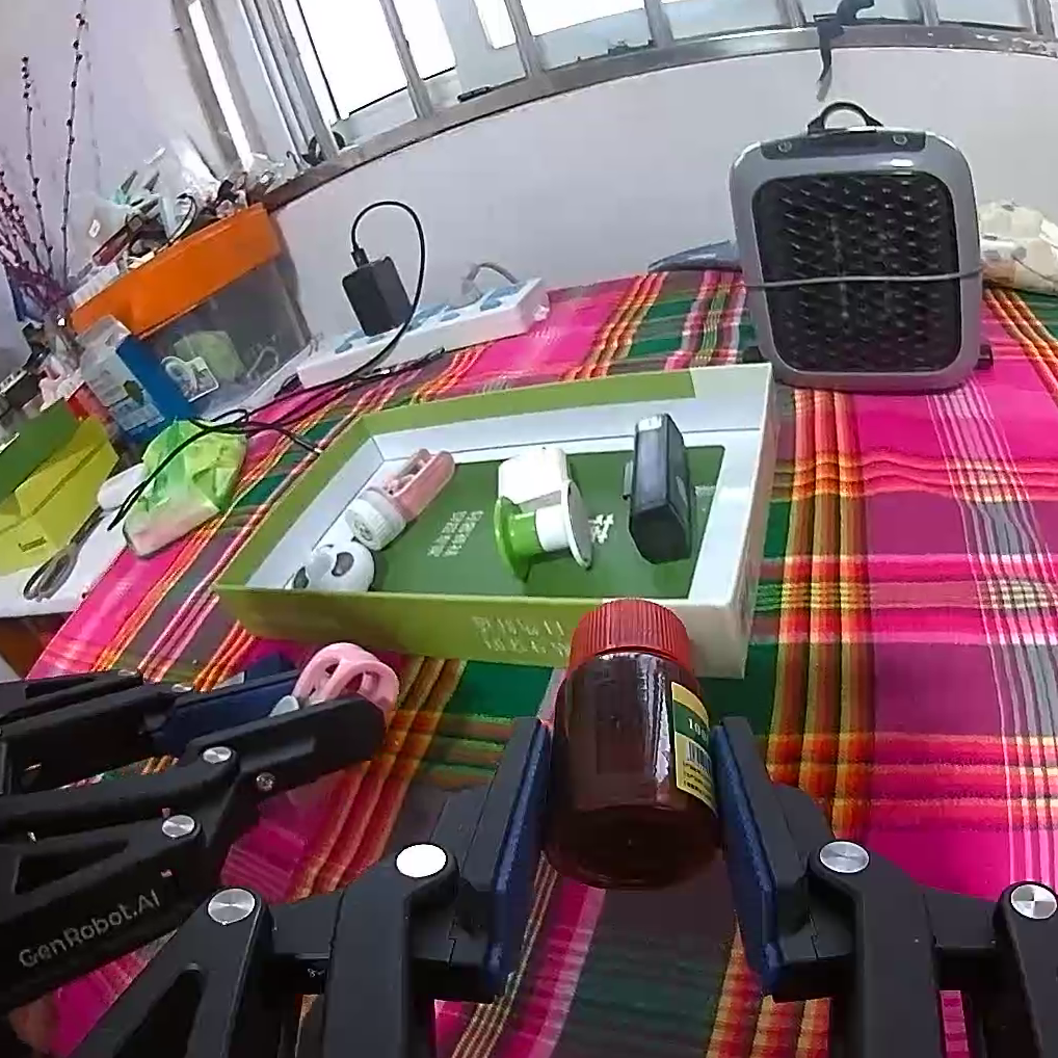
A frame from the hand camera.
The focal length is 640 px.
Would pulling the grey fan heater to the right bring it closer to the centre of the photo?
no

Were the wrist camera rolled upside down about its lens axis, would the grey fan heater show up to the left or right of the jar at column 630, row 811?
left

